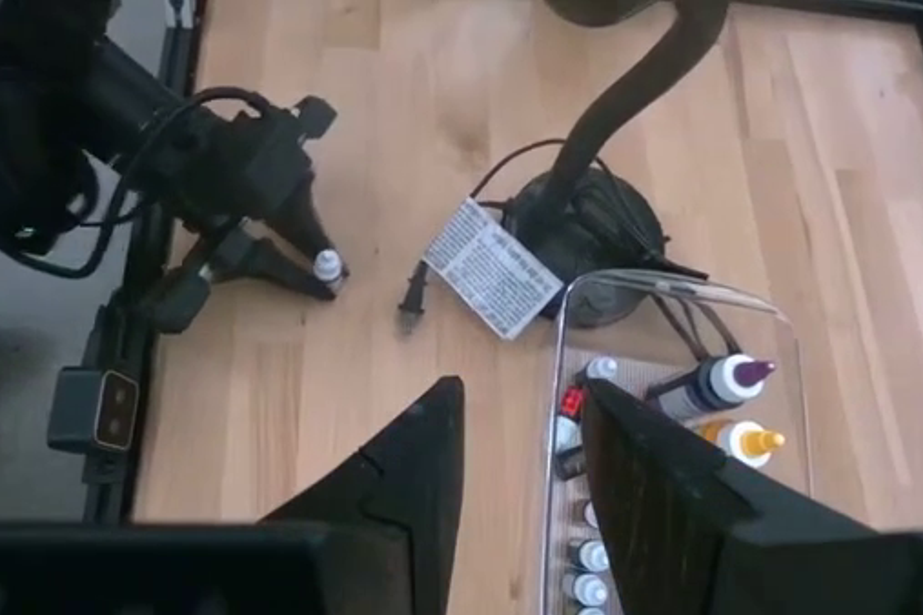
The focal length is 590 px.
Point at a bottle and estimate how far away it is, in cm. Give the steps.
Pixel: (710, 390)
Opposite edges: (703, 363), (719, 410)
Span in the image = sqrt((719 - 703)^2 + (410 - 363)^2) = 50 px
Actual span ≈ 3.1 cm
Depth = focal length * actual span / span in the image = 590 * 3.1 / 50 = 36.6 cm
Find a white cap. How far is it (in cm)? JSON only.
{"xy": [588, 563], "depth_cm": 36.7}
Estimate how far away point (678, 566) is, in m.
0.07
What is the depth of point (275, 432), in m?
0.40
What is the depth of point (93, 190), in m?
0.34
